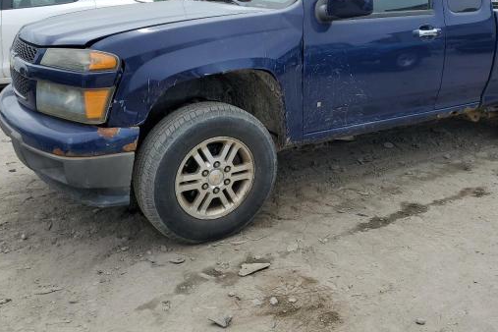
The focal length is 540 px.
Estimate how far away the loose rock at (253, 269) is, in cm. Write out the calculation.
Opposite edges: (238, 272), (270, 264)
True span ≈ 17.5 cm
Span in the image = sqrt((270 - 238)^2 + (272 - 264)^2) = 33 px
Distance from the camera = focal length * true span / span in the image = 540 * 17.5 / 33 = 286.4 cm
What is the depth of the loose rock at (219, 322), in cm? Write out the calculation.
Opposite edges: (209, 319), (232, 319)
True span ≈ 10.4 cm
Span in the image = 232 - 209 = 23 px
Distance from the camera = focal length * true span / span in the image = 540 * 10.4 / 23 = 244.2 cm
